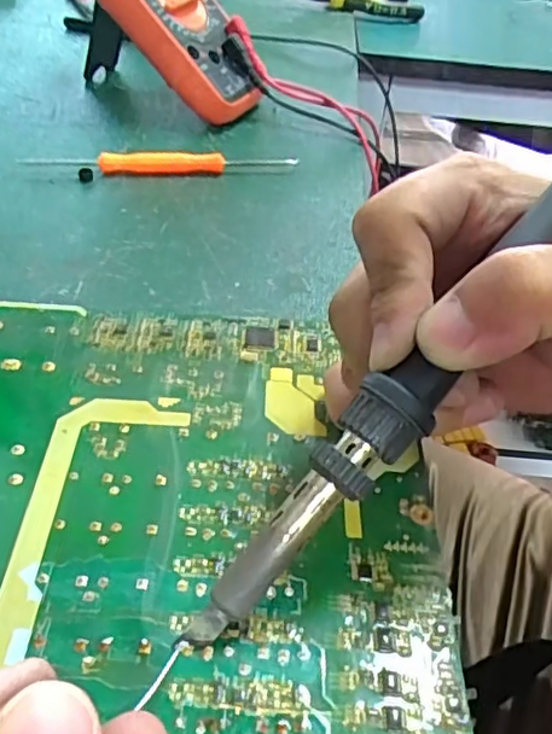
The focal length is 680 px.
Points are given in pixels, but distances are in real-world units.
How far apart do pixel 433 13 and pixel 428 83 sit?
12.0 centimetres

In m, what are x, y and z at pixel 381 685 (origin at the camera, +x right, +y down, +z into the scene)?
(0.028, 0.085, 0.178)

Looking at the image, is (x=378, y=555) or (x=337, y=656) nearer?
(x=337, y=656)

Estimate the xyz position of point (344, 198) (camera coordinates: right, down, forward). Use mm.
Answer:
(44, -108, 446)

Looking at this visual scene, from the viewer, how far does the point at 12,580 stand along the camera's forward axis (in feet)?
0.633

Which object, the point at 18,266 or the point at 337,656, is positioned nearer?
the point at 337,656

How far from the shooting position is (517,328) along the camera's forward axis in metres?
0.168

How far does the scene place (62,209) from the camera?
41.1 cm

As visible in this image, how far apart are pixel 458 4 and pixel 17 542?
80.1 centimetres

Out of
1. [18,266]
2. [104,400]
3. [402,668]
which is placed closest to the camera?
[402,668]

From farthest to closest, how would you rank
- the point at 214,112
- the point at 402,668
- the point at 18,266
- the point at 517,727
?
1. the point at 214,112
2. the point at 517,727
3. the point at 18,266
4. the point at 402,668

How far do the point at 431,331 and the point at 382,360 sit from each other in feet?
0.053

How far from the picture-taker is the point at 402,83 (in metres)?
0.675

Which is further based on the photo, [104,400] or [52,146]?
[52,146]

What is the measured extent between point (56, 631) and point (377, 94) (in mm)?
583

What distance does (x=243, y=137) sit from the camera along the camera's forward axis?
495mm

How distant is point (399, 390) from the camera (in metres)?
0.179

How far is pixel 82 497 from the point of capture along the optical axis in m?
0.216

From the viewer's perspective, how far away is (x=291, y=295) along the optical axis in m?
0.360

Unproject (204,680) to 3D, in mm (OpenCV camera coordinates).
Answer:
(-19, 82, 176)

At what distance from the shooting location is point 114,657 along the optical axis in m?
0.178

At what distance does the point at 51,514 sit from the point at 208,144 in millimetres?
337

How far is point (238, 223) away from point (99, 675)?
28.6cm
